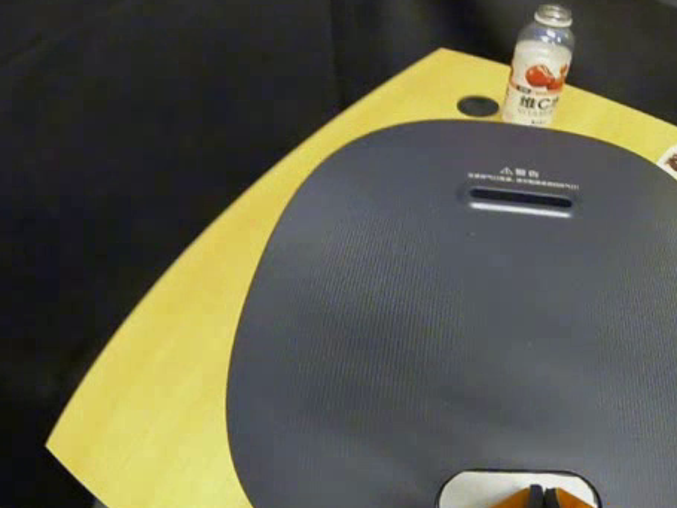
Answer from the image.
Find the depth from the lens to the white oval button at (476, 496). It's about 4.7 in away.
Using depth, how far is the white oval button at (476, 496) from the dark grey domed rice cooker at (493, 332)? It comes to 2.5 in.
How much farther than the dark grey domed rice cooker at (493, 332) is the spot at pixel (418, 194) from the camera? The spot at pixel (418, 194) is farther by 1.8 in.
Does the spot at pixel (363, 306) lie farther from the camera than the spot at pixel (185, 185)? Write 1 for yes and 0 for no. 0
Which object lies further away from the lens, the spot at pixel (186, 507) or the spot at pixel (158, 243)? The spot at pixel (158, 243) is deeper.
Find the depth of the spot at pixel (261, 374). I'd say 6.3 in.
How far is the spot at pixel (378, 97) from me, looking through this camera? Its depth is about 22.3 in.
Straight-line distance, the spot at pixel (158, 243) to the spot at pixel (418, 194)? My estimate is 30.7 in.
